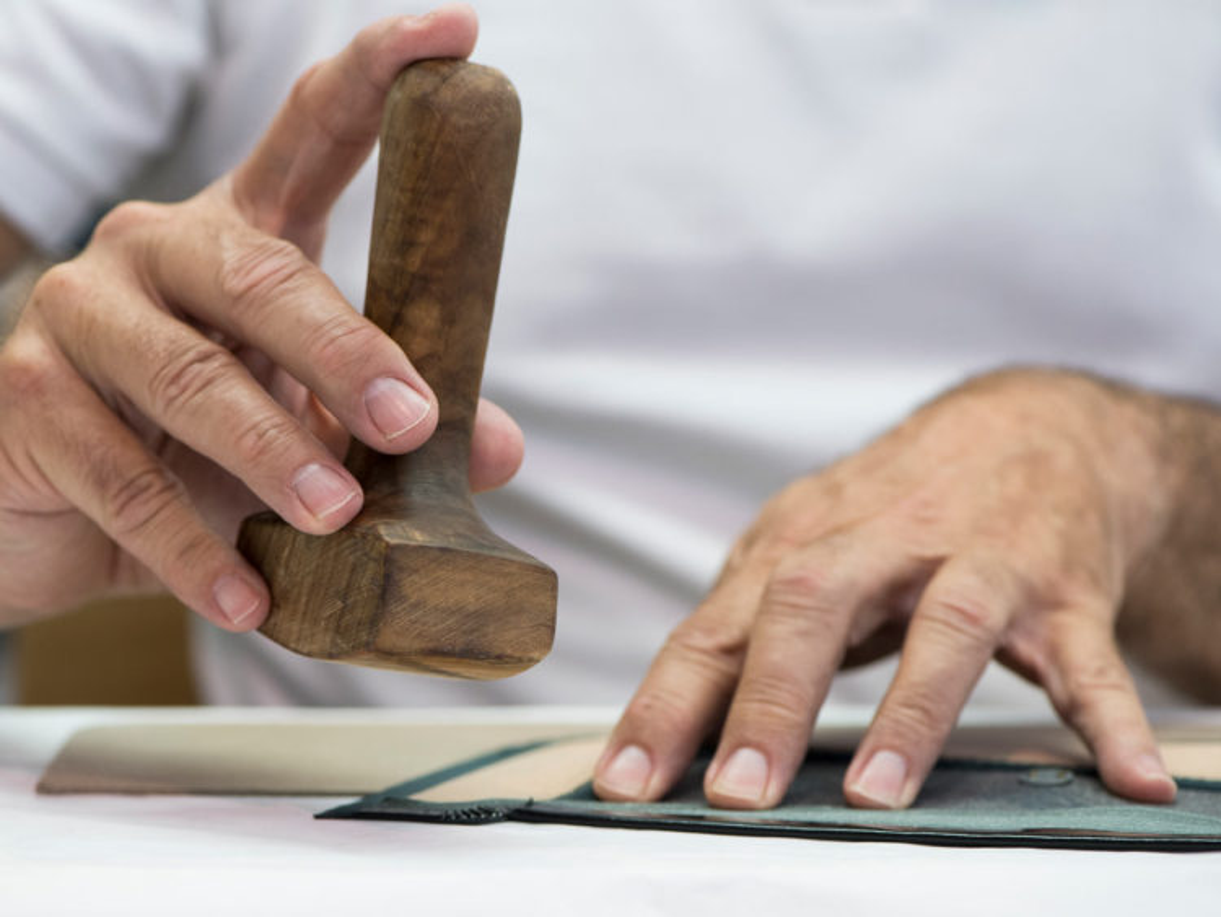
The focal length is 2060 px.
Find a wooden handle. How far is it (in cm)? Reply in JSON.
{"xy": [438, 256], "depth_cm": 47.7}
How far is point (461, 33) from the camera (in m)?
0.486
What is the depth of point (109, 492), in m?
0.535
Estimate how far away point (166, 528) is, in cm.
52.7
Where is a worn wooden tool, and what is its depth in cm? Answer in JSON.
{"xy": [425, 491], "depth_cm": 48.1}
